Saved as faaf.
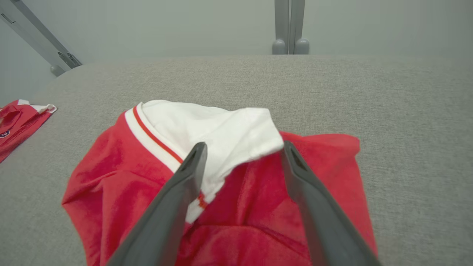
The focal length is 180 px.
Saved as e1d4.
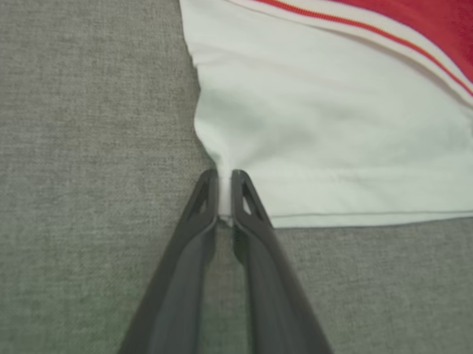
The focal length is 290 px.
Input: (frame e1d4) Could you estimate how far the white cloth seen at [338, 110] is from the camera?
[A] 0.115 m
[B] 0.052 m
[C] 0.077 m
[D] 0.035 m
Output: [A] 0.115 m
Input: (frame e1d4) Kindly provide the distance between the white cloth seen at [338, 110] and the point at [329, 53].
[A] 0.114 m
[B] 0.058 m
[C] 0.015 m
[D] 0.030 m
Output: [D] 0.030 m
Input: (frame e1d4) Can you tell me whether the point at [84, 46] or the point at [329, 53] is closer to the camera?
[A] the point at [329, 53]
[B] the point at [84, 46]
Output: [B] the point at [84, 46]
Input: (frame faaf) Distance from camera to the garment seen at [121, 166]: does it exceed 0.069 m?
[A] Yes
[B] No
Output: [A] Yes
